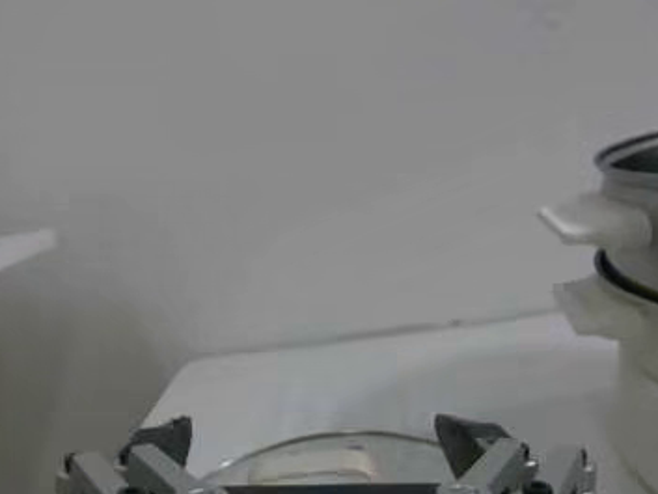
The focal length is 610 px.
Input: Less than 90 centimetres from the camera: is that where the point at column 636, row 383 is? Answer in JSON.
Output: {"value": true}
Input: How far off is the point at column 325, row 123 from whoever took this picture? [centimeters] A rough figure will do. Answer in JSON.
Output: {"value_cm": 72}
Input: Camera distance of the point at column 245, row 120? [centimeters] A rough figure will do. Answer in JSON.
Output: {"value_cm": 72}
